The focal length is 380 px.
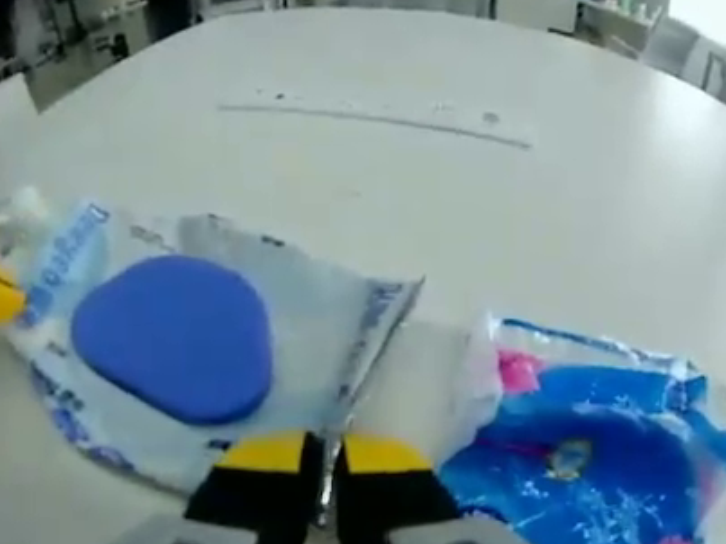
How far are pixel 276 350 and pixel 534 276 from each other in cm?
13.1

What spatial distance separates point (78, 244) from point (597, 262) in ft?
0.98

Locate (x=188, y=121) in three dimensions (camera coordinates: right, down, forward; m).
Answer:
(-0.165, -0.146, 0.315)

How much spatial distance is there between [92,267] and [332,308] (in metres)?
0.14

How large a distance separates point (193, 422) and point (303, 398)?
4.3 cm

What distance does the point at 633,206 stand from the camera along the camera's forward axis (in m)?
0.22

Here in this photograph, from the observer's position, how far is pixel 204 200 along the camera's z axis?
0.743 ft

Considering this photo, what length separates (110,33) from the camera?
2.96m

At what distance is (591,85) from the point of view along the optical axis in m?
0.39

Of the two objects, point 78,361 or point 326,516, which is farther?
point 78,361

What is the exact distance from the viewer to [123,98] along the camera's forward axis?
402mm

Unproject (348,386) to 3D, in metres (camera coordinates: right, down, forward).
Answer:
(-0.005, 0.042, 0.136)

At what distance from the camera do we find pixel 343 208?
0.22 metres

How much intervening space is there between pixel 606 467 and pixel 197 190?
0.27 meters

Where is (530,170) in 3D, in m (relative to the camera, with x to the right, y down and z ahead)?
(0.121, -0.071, 0.245)

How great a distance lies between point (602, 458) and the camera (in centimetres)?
10.2

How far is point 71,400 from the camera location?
0.405 feet

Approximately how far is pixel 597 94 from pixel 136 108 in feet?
1.87

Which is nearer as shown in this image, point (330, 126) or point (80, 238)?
point (80, 238)

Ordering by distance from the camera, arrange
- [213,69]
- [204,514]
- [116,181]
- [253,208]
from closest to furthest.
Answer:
[204,514] → [253,208] → [116,181] → [213,69]

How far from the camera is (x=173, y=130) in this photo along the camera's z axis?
0.996 feet

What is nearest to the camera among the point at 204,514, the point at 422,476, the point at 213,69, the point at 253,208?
the point at 204,514

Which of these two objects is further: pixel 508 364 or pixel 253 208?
pixel 253 208
